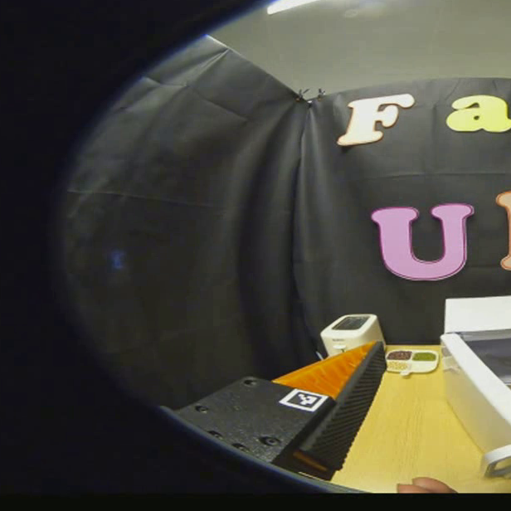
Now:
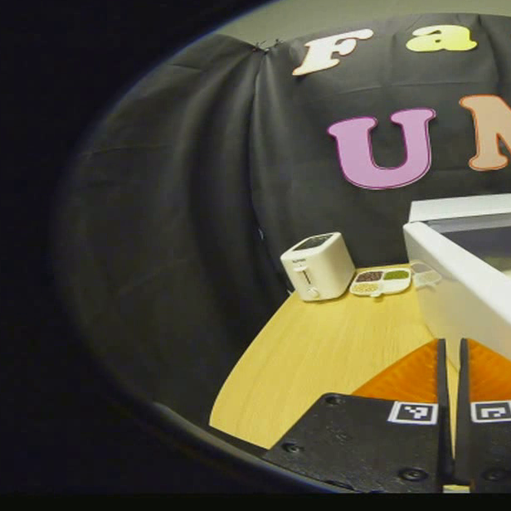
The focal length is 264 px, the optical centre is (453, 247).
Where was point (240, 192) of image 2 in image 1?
[282, 261]
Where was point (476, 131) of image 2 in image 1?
[510, 230]
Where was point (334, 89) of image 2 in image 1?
[378, 169]
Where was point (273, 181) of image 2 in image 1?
[315, 256]
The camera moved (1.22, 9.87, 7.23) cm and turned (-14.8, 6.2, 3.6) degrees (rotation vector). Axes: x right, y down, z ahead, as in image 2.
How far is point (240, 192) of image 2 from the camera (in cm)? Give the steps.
In image 1: (282, 261)
Lens distortion: too large to triangulate
Depth ≈ 59.5 cm
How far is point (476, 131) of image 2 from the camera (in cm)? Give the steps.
In image 1: (510, 230)
Lens distortion: too large to triangulate
Depth ≈ 67.7 cm
